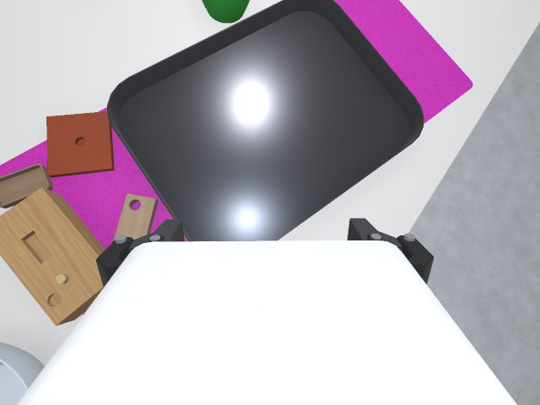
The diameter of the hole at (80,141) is 1.4 cm.
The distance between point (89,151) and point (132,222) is 11.6 cm.
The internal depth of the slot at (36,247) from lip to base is 0.9 cm.
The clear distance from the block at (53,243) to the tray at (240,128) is 8.8 cm.
